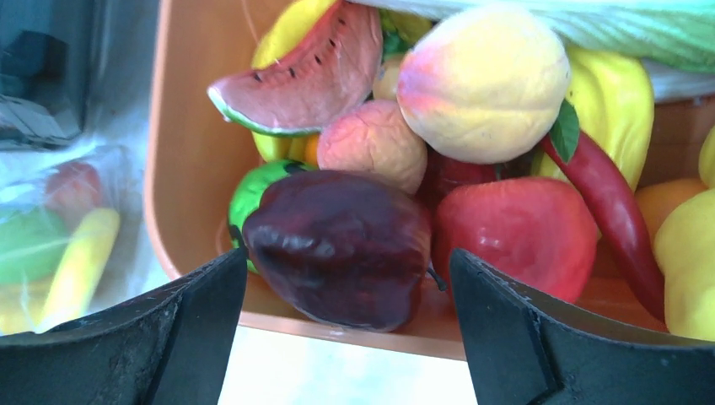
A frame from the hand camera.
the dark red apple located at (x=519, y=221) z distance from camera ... 16.3 centimetres
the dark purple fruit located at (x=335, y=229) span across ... 7.7 centimetres
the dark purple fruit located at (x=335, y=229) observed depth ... 13.8 centimetres
